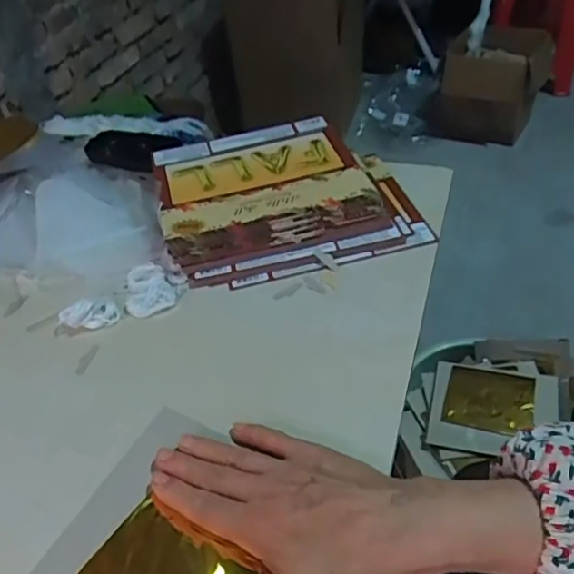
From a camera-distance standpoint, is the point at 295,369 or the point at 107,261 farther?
the point at 107,261

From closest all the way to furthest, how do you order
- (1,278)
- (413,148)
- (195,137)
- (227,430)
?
(227,430), (1,278), (195,137), (413,148)

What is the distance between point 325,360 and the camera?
427mm

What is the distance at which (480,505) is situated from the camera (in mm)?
304

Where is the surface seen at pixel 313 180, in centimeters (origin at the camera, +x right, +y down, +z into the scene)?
(2.5, -9.9, 52.6)

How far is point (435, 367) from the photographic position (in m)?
1.025

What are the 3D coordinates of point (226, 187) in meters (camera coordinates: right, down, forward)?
(-0.057, -0.093, 0.532)

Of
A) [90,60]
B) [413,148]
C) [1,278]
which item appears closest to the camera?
[1,278]

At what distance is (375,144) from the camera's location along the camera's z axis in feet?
6.630

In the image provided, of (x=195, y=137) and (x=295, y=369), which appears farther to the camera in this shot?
(x=195, y=137)

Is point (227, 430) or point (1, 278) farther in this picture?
point (1, 278)

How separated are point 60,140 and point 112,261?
261mm

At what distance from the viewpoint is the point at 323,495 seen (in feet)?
1.018

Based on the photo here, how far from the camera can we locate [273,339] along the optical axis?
44.9 cm

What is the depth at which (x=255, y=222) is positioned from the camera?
0.493 m

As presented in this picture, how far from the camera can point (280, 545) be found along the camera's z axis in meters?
0.298

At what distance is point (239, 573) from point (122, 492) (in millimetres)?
97

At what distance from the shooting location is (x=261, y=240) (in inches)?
19.40

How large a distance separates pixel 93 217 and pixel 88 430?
0.198 m

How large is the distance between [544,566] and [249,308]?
271 millimetres

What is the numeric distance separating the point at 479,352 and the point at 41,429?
2.754 ft

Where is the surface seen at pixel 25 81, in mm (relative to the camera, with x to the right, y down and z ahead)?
(-594, -468, 1290)

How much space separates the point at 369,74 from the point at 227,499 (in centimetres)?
233.2
